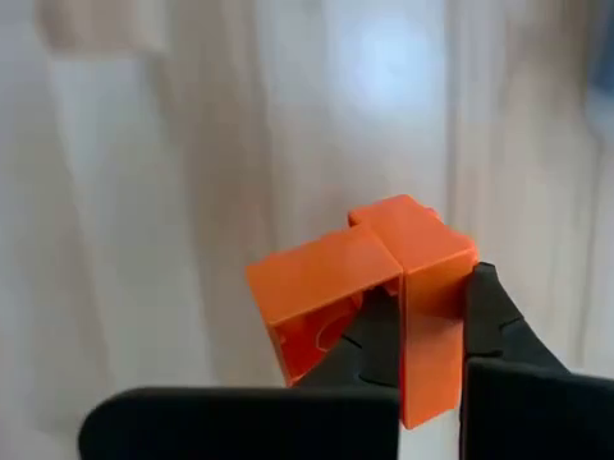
Input: Tell me the distance from the viewpoint to the orange block at pixel column 354, row 275. (in mm) Just the number.
Output: 93
Input: Distance of point column 232, row 58 from the lens in mm? Just the number.
Output: 165
Input: What's the distance from my viewpoint to point column 334, row 110 in mm? Just the number.
Output: 169
Input: Hey, which is nearer the camera, point column 279, row 47 or point column 179, row 336?
Output: point column 279, row 47
